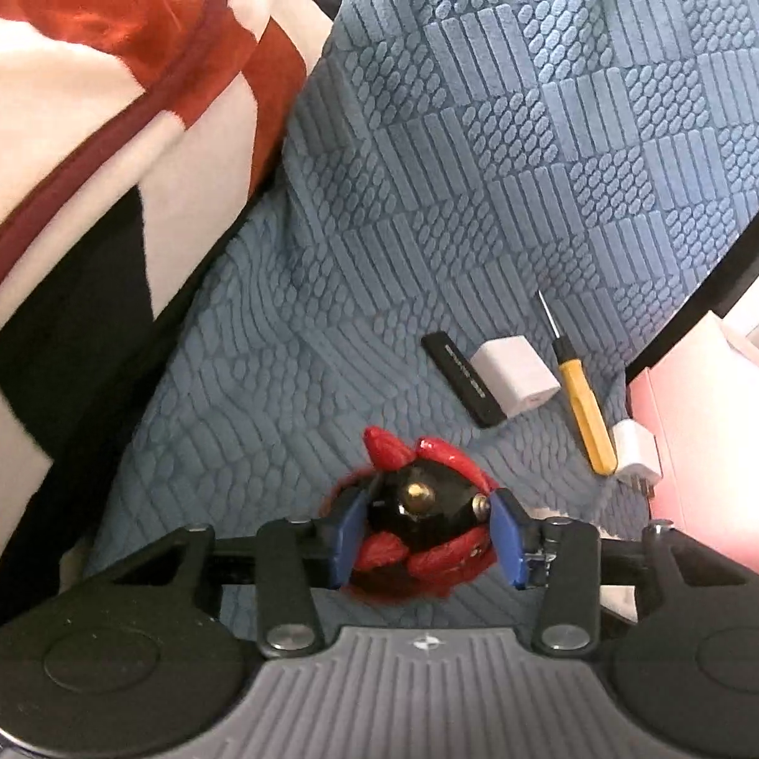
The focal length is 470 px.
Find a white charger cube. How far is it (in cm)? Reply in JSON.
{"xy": [511, 368], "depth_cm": 35.0}
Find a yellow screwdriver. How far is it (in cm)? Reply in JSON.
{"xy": [590, 422], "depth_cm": 36.0}
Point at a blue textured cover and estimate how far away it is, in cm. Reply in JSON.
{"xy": [477, 153], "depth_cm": 30.9}
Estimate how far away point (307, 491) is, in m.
0.242
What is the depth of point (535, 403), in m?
0.362
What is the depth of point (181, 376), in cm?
23.3
